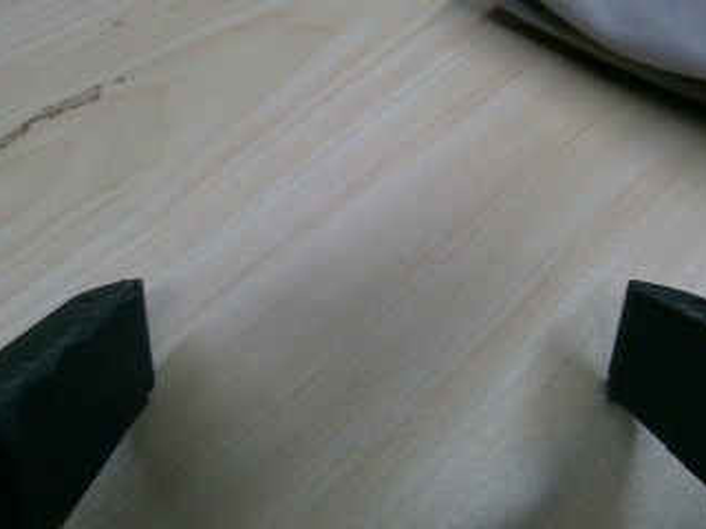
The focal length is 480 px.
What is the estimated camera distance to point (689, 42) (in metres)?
0.120

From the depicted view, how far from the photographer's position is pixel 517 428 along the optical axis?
9.8 cm

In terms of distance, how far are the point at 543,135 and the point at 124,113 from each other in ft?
0.380

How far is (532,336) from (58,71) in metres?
0.149

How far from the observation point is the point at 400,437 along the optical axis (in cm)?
9.6

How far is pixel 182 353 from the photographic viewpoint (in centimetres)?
10.2

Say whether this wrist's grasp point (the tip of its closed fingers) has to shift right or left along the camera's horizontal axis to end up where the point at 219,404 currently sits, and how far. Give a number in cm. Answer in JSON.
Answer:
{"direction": "left", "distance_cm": 3.3}

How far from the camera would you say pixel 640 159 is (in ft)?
0.423

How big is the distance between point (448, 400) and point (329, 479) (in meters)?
0.029

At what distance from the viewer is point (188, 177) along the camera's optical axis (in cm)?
12.2

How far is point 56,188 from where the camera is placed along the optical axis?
0.119 metres

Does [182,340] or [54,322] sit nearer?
[54,322]

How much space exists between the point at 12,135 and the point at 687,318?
0.517 ft

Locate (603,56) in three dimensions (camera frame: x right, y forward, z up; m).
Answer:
(0.072, 0.139, 0.060)

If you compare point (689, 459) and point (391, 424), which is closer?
point (689, 459)

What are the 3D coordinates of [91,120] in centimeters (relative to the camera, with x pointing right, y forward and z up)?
(-7.2, 13.0, 4.0)

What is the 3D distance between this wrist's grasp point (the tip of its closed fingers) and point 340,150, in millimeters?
41

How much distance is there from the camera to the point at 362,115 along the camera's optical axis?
0.437 feet

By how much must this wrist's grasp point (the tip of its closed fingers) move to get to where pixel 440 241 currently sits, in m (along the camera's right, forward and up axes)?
(0.015, 0.002, 0.013)

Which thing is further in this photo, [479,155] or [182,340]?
[479,155]

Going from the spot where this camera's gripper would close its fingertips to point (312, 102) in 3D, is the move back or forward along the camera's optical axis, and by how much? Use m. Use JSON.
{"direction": "forward", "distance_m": 0.021}

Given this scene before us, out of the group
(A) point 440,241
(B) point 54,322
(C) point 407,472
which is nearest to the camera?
(B) point 54,322

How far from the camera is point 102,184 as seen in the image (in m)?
0.120

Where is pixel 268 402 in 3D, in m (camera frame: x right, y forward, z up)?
(-0.018, 0.098, -0.028)

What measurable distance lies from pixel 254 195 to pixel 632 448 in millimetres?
100

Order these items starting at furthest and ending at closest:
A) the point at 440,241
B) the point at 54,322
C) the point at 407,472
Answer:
the point at 440,241, the point at 407,472, the point at 54,322

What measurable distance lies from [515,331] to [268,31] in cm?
11.4
